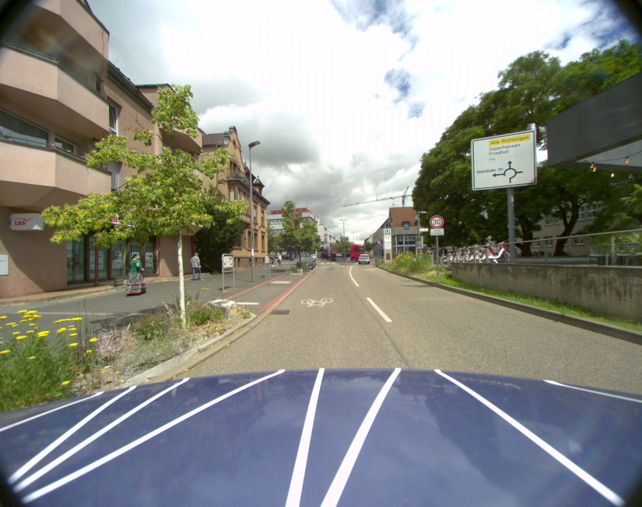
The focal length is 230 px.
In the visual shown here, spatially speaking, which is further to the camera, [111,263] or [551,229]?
[551,229]

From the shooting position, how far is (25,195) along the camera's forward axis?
6.63 m

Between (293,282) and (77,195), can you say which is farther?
(293,282)

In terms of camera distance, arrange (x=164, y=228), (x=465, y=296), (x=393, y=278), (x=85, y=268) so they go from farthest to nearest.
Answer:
(x=393, y=278), (x=85, y=268), (x=465, y=296), (x=164, y=228)

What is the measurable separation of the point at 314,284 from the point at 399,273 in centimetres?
610

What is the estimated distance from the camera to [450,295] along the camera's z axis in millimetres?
8174

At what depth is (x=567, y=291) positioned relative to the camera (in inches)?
206

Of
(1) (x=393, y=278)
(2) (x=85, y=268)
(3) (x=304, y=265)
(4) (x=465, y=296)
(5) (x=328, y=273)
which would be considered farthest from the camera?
(3) (x=304, y=265)

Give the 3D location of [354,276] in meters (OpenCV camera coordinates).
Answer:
(2.49, 1.53, 17.26)

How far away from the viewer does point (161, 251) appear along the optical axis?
45.2ft

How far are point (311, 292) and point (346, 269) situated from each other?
1486 cm

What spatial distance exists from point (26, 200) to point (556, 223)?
50.8m

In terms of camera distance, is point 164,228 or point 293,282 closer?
point 164,228

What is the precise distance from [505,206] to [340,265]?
2103 cm

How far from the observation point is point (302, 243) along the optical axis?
20.5 meters

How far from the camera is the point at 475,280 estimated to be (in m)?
8.82

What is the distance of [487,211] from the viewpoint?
18.3 metres

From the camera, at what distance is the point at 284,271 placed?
2239cm

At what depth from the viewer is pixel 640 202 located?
8377mm

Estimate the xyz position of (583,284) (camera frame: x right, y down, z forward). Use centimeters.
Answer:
(564, 61, 486)

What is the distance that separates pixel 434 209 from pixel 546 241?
26.5 metres

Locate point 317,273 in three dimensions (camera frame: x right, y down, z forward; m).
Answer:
(-0.41, 1.61, 21.18)

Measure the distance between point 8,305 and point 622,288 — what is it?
15.0 meters
